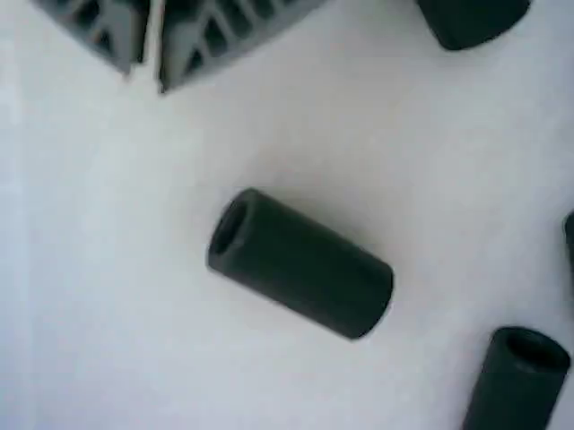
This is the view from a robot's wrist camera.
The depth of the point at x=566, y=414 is 15 cm.
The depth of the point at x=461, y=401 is 16 cm.
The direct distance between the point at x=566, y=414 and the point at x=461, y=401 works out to 4 cm.
